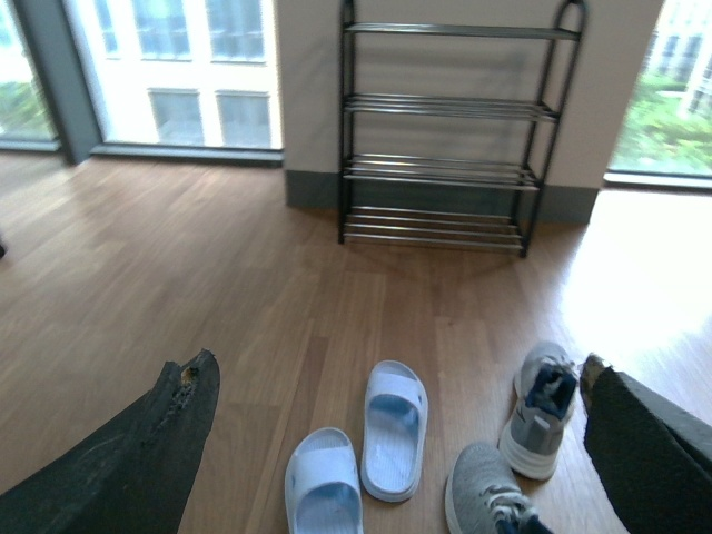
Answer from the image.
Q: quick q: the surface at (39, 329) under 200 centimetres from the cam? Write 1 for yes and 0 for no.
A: 1
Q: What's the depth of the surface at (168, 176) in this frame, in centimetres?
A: 149.9 centimetres from the camera.
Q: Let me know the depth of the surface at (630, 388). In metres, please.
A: That's 0.084 metres.
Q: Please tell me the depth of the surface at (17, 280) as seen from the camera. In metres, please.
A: About 1.011 metres from the camera.
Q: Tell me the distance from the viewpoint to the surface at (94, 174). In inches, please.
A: Around 59.6 inches.
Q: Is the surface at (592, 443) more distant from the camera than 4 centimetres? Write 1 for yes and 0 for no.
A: 1
